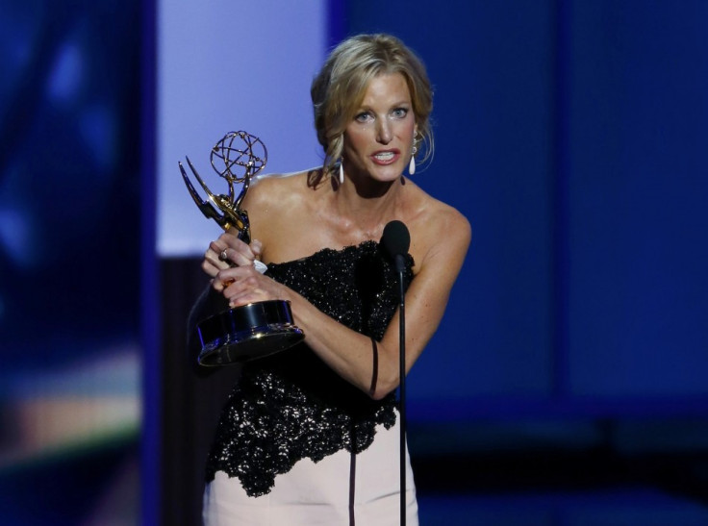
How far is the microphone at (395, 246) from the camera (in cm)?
1356.2
